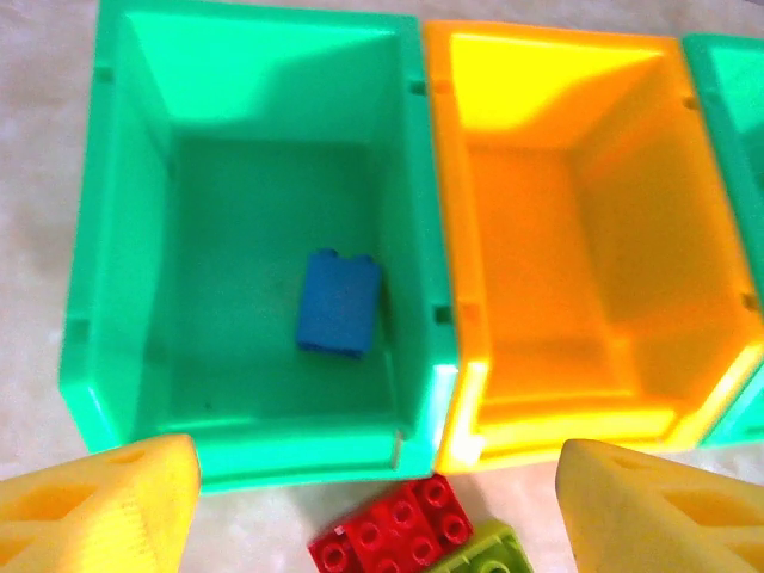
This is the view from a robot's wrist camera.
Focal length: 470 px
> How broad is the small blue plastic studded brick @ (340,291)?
~0.031 m
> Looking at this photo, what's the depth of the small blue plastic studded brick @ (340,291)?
~0.200 m
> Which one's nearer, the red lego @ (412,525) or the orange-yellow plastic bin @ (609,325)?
the red lego
